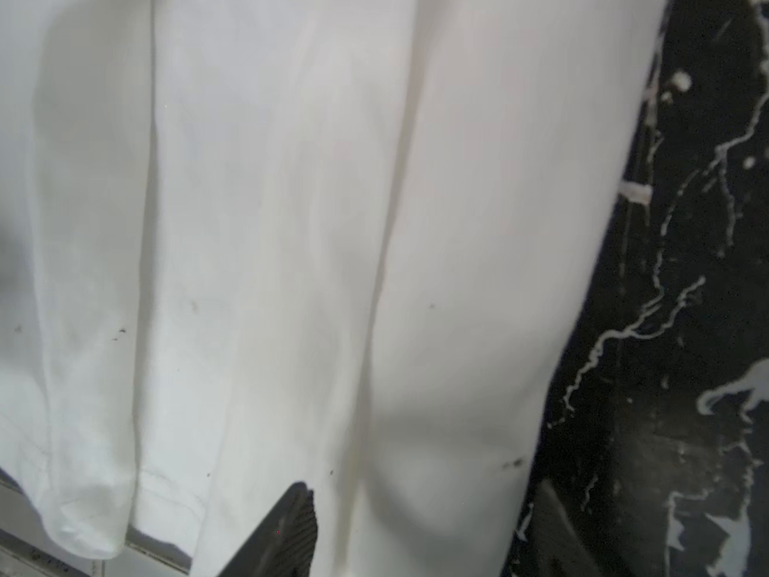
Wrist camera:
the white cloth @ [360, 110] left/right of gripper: Left
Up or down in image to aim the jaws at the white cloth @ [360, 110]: Up
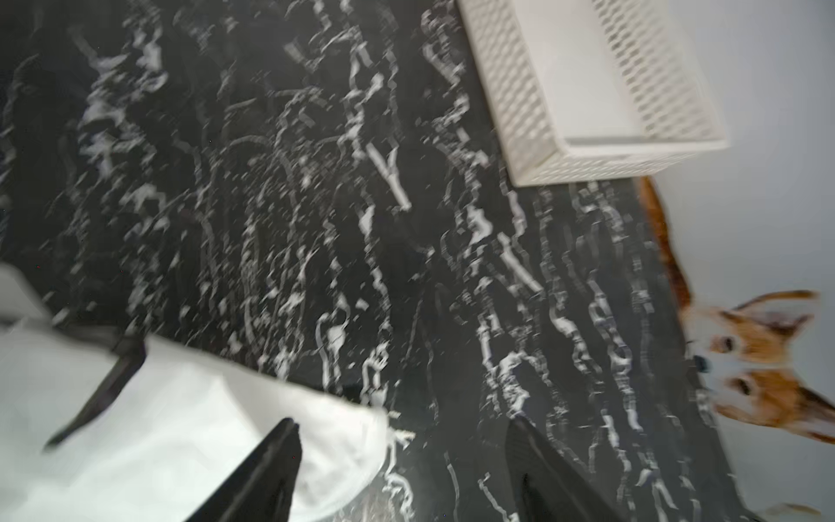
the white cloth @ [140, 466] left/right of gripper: Left
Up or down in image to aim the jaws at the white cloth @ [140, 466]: Down
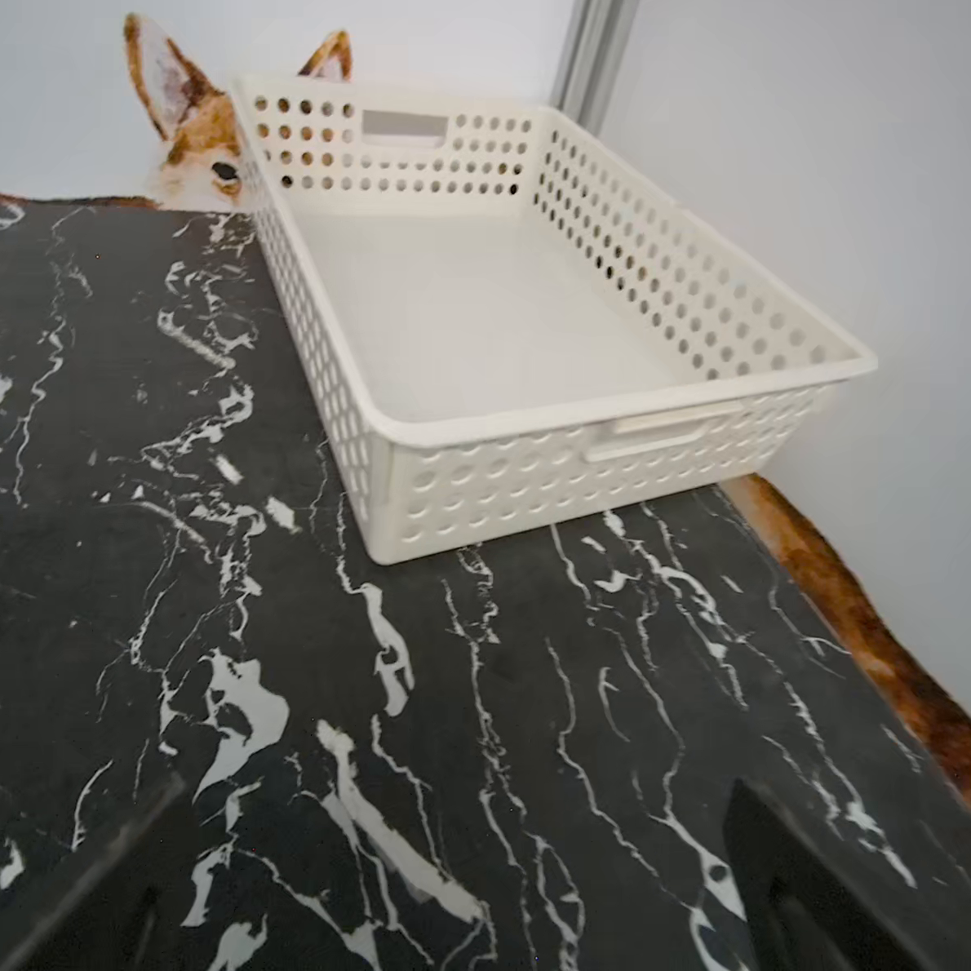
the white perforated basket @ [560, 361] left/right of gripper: Right
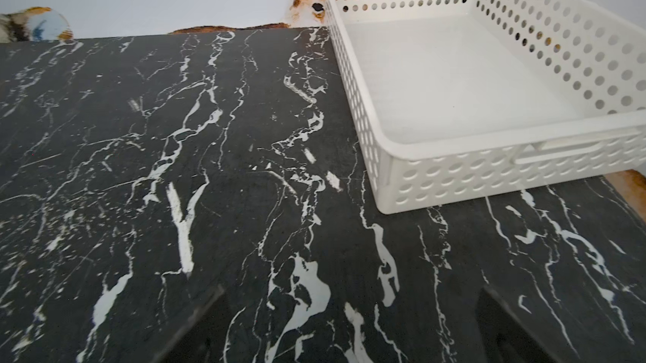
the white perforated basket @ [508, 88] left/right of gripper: Right
